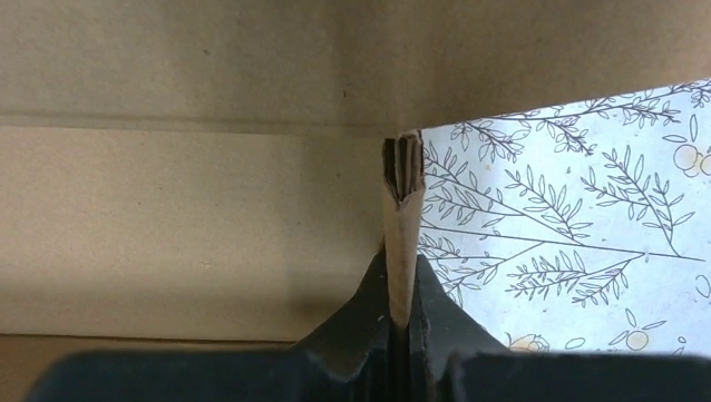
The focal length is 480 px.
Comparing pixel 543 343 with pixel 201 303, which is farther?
pixel 543 343

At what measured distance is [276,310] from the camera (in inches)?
6.30

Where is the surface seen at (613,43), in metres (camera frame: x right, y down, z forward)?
(0.046, -0.028, 0.081)

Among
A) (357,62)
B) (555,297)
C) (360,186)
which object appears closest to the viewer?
(357,62)

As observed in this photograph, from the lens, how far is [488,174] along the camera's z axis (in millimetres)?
174

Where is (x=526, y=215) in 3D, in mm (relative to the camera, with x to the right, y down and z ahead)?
(65, 5, 176)

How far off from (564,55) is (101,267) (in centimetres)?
14.4

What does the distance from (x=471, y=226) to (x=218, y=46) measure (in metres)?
0.12

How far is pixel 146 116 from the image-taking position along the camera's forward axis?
0.09 metres

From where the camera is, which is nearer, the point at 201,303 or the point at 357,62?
the point at 357,62

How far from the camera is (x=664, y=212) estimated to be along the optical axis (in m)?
0.17

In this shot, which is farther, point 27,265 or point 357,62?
point 27,265

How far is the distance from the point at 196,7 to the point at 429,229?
12.0 cm

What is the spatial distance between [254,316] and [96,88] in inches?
3.62

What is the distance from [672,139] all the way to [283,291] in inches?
5.76

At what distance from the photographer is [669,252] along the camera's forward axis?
174mm

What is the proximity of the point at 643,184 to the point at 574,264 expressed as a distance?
39mm

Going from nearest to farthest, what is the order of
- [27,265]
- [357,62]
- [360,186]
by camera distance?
[357,62]
[360,186]
[27,265]

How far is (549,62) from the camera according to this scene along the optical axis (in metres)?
0.08

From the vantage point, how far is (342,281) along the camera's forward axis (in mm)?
151

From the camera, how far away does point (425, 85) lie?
87 mm

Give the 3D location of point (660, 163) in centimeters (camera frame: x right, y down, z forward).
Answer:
(11.2, -1.4, 16.6)

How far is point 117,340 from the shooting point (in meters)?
0.17
